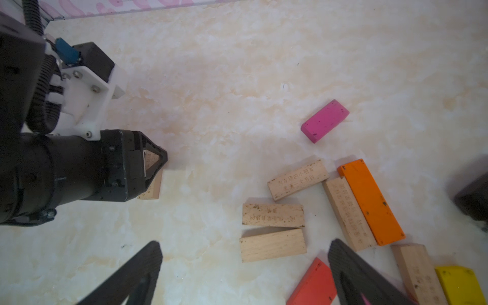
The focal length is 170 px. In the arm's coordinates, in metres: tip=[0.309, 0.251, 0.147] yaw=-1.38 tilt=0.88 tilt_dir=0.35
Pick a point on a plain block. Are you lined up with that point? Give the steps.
Plain block: at (273, 244)
Going straight down, the gripper lands at: (260, 240)
Offset right in the picture ≈ 0.016 m
Offset up in the picture ≈ -0.004 m
Picture right, in the arm's axes = (cos(yaw), sin(yaw)) = (cos(-1.38), sin(-1.38)) = (0.190, -0.982)
Picture up, in the arm's axes = (-sin(yaw), cos(yaw)) = (0.982, 0.190)
Move = offset right * picture right + offset up * picture up = 0.016 * (0.190, -0.982) + (-0.004) * (0.982, 0.190) = (-0.001, -0.016) m
Target = tip + move = (0.309, 0.251) + (-0.001, -0.016) = (0.308, 0.235) m
Distance to move = sqrt((-0.001)^2 + (-0.016)^2) = 0.016 m
Lined up (within 0.02 m)? 0.016 < 0.02, so yes
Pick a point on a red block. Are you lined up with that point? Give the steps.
Red block: at (314, 285)
Going straight down, the gripper lands at: (260, 240)
Offset right in the picture ≈ 0.057 m
Offset up in the picture ≈ -0.039 m
Picture right, in the arm's axes = (cos(yaw), sin(yaw)) = (cos(-1.38), sin(-1.38)) = (0.190, -0.982)
Picture up, in the arm's axes = (-sin(yaw), cos(yaw)) = (0.982, 0.190)
Move = offset right * picture right + offset up * picture up = 0.057 * (0.190, -0.982) + (-0.039) * (0.982, 0.190) = (-0.027, -0.063) m
Target = tip + move = (0.309, 0.251) + (-0.027, -0.063) = (0.282, 0.188) m
Distance to move = sqrt((-0.027)^2 + (-0.063)^2) = 0.069 m
Lined up (within 0.02 m)? 0.069 >= 0.02, so no
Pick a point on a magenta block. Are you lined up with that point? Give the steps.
Magenta block: at (324, 121)
Going straight down, the gripper lands at: (260, 240)
Offset right in the picture ≈ 0.094 m
Offset up in the picture ≈ 0.142 m
Picture right, in the arm's axes = (cos(yaw), sin(yaw)) = (cos(-1.38), sin(-1.38)) = (0.190, -0.982)
Picture up, in the arm's axes = (-sin(yaw), cos(yaw)) = (0.982, 0.190)
Move = offset right * picture right + offset up * picture up = 0.094 * (0.190, -0.982) + 0.142 * (0.982, 0.190) = (0.157, -0.065) m
Target = tip + move = (0.309, 0.251) + (0.157, -0.065) = (0.466, 0.186) m
Distance to move = sqrt(0.157^2 + (-0.065)^2) = 0.170 m
Lined up (within 0.02 m)? 0.170 >= 0.02, so no
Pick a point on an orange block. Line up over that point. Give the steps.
Orange block: at (371, 202)
Going straight down, the gripper lands at: (260, 240)
Offset right in the picture ≈ 0.130 m
Offset up in the picture ≈ 0.039 m
Picture right, in the arm's axes = (cos(yaw), sin(yaw)) = (cos(-1.38), sin(-1.38)) = (0.190, -0.982)
Picture up, in the arm's axes = (-sin(yaw), cos(yaw)) = (0.982, 0.190)
Move = offset right * picture right + offset up * picture up = 0.130 * (0.190, -0.982) + 0.039 * (0.982, 0.190) = (0.063, -0.120) m
Target = tip + move = (0.309, 0.251) + (0.063, -0.120) = (0.372, 0.131) m
Distance to move = sqrt(0.063^2 + (-0.120)^2) = 0.136 m
Lined up before the move (within 0.02 m)? 0.136 >= 0.02, so no
